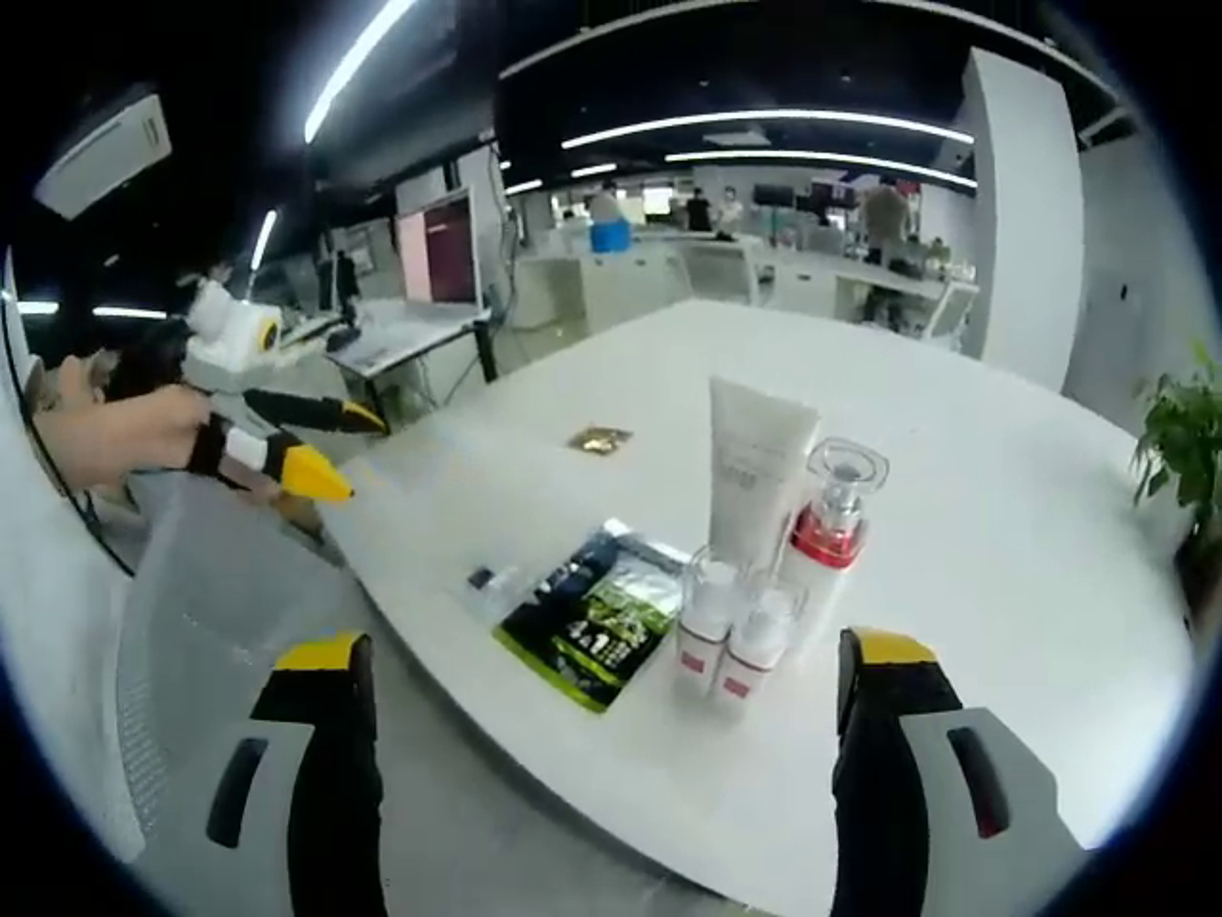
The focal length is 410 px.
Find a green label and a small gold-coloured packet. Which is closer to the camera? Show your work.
Green label: at (592, 618), depth ≈ 29.7 cm
Small gold-coloured packet: at (600, 438), depth ≈ 53.3 cm
Compare the depths: 29.7 < 53.3
Closer to the camera: green label
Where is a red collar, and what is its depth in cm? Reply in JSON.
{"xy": [827, 526], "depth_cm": 17.3}
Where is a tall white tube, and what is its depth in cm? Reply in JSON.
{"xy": [755, 474], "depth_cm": 19.2}
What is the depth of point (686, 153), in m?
3.753
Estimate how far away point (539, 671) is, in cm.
26.2
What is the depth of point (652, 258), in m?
2.453
